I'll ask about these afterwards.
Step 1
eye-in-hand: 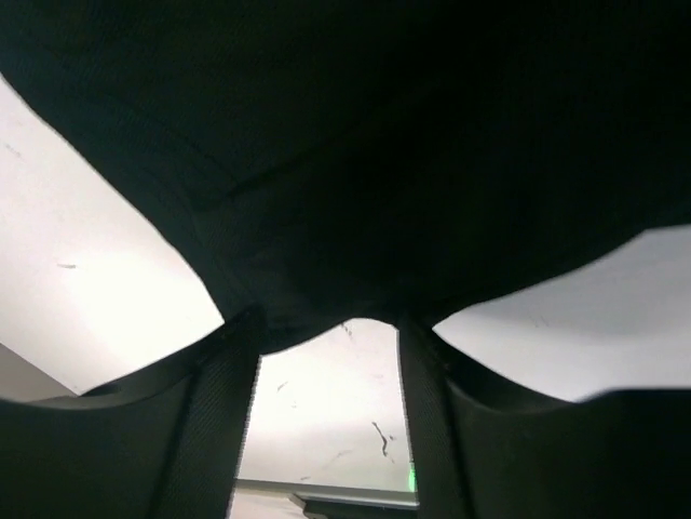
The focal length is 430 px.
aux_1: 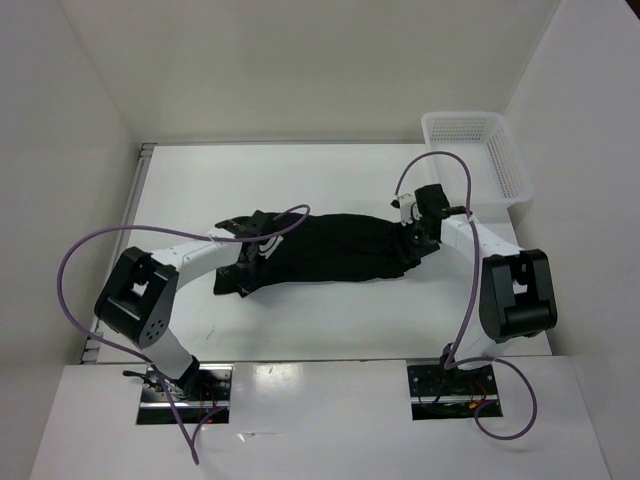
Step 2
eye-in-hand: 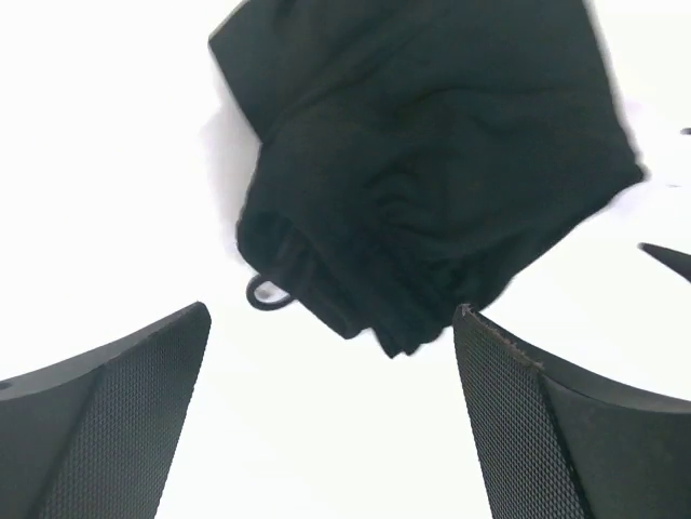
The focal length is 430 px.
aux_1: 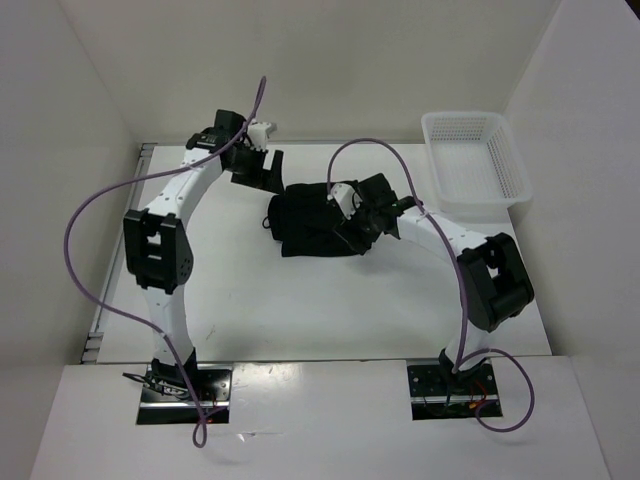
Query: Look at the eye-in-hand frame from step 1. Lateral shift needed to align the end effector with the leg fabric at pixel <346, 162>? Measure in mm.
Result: To be in line with the leg fabric at pixel <346, 162>, the fingertips should slide 6 mm to the right.
